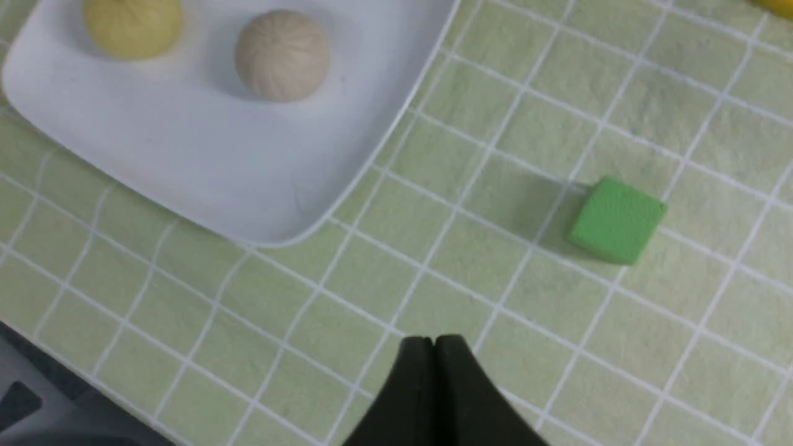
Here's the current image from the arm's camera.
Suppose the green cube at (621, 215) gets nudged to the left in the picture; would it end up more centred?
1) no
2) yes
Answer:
2
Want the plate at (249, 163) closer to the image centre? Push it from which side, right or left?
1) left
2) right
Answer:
1
